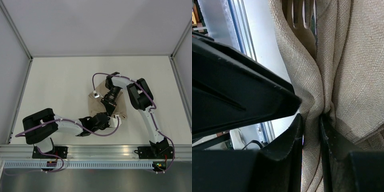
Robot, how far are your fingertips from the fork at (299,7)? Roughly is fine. 8 cm
